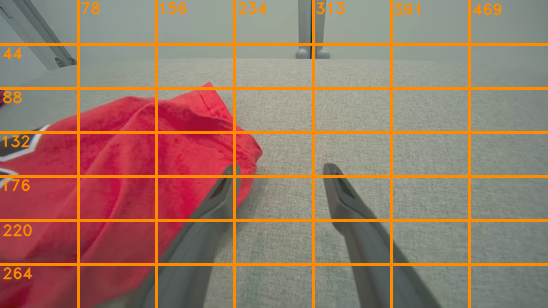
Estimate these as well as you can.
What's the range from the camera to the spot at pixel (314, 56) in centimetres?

67 centimeters

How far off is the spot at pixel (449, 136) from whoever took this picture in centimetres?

20 centimeters

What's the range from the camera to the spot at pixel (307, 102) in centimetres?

25 centimeters

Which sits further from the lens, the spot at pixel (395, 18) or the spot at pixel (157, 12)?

the spot at pixel (157, 12)

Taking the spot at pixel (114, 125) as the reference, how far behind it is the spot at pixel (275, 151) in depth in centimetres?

6 centimeters

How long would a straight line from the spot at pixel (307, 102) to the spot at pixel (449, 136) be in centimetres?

15 centimeters

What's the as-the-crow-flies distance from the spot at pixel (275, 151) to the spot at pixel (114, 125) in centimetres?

13 centimeters

